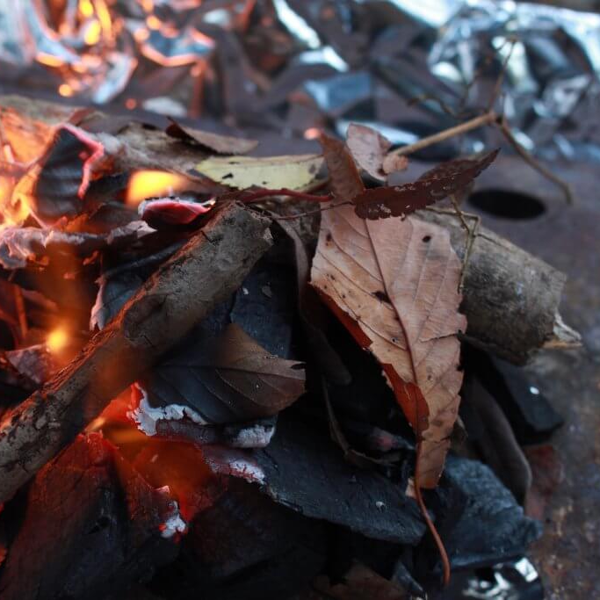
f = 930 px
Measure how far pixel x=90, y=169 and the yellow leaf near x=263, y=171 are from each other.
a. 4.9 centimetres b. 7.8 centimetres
a. 4.9 centimetres
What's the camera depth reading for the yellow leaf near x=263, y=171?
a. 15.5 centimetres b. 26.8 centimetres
b. 26.8 centimetres
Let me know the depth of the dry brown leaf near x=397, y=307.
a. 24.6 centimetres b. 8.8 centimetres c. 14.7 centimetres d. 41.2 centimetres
a. 24.6 centimetres
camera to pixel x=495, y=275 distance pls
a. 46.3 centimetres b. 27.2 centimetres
b. 27.2 centimetres
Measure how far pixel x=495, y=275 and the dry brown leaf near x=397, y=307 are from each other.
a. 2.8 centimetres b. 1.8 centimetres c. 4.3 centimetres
c. 4.3 centimetres
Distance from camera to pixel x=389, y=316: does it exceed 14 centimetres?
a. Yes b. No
a. Yes
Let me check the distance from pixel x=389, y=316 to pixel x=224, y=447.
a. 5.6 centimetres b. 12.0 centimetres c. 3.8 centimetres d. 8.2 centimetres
a. 5.6 centimetres
